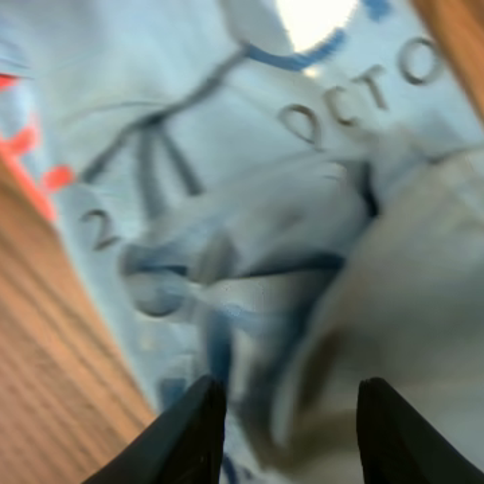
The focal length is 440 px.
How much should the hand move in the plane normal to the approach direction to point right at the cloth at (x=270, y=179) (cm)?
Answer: left 0.6 centimetres, up 3.1 centimetres
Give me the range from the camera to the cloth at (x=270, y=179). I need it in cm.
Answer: 13.9 centimetres
